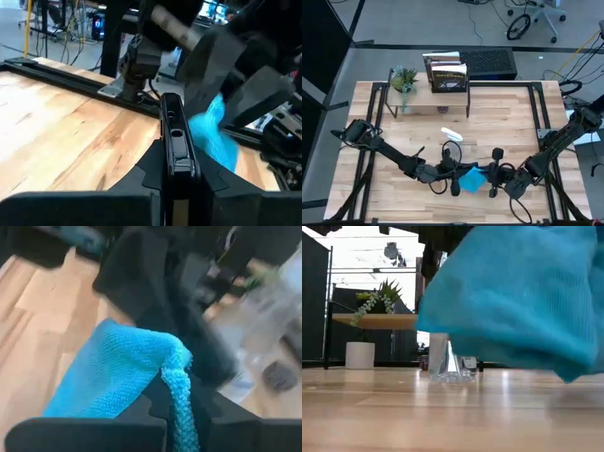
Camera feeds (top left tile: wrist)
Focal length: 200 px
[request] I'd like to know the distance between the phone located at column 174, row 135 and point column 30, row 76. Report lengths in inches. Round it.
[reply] 25
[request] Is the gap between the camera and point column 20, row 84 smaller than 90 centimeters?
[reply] Yep
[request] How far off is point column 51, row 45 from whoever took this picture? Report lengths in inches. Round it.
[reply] 135
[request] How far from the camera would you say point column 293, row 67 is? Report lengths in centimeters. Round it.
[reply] 16
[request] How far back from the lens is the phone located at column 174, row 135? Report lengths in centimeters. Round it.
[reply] 9
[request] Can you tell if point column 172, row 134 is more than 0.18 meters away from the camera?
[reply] Nope
